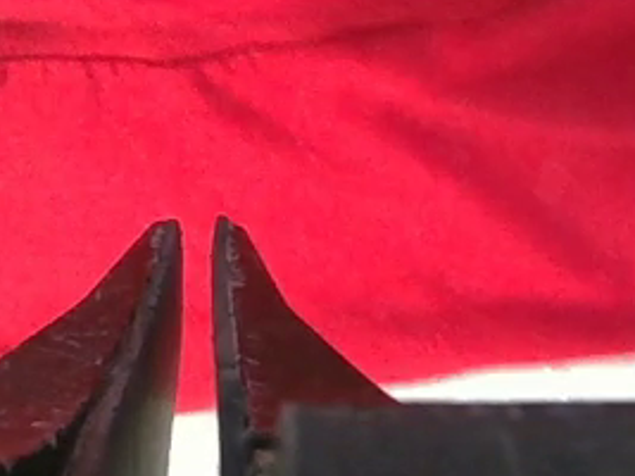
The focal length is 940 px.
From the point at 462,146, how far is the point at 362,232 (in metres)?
0.032

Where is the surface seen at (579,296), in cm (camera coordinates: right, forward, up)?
(5.3, 20.0, -1.1)

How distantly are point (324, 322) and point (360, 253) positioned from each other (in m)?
0.023

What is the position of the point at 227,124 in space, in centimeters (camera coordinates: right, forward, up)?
(-2.0, 20.6, 2.5)

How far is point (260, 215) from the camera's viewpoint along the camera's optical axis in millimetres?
217

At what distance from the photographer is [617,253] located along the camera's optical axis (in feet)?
0.629

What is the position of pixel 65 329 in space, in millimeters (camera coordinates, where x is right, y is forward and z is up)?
(-27, 98, -10)

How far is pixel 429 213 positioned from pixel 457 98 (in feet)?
0.092

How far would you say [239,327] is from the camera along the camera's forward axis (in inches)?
3.94

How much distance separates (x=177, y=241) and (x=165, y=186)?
0.089 meters

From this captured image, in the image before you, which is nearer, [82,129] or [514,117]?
[514,117]

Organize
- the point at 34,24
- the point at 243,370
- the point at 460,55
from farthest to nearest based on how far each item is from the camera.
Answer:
the point at 34,24
the point at 460,55
the point at 243,370

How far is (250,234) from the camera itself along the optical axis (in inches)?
8.69

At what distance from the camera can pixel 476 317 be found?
8.33 inches

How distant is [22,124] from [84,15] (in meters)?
0.043

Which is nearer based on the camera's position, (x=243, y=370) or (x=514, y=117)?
(x=243, y=370)

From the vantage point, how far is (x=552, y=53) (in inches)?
6.85

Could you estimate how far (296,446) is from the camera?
0.034 metres

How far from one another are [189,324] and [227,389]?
4.3 centimetres

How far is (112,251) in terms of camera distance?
0.779 feet

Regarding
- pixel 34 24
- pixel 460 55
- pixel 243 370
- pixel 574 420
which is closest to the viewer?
pixel 574 420

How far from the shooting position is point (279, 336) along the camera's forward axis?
9.8cm
